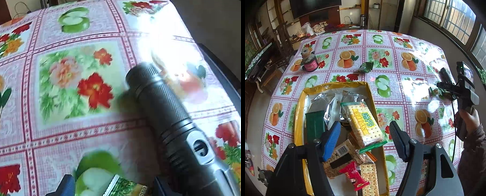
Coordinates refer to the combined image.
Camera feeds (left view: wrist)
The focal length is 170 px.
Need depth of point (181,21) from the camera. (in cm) 23.6
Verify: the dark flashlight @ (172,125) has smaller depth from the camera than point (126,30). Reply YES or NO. YES
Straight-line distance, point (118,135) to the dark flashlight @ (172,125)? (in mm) 47
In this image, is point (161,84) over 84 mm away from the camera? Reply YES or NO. YES
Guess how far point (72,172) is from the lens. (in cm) 12.4
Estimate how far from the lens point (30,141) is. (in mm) 136
